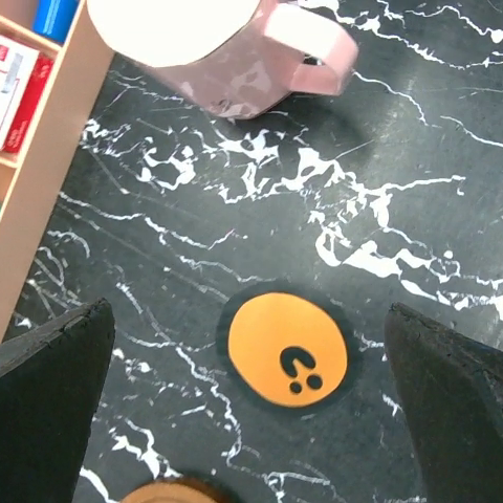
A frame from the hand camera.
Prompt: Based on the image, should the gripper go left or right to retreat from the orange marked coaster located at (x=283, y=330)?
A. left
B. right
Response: A. left

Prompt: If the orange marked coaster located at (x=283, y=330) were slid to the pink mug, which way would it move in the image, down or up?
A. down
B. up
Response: B. up

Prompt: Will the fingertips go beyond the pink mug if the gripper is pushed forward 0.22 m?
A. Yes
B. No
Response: A. Yes

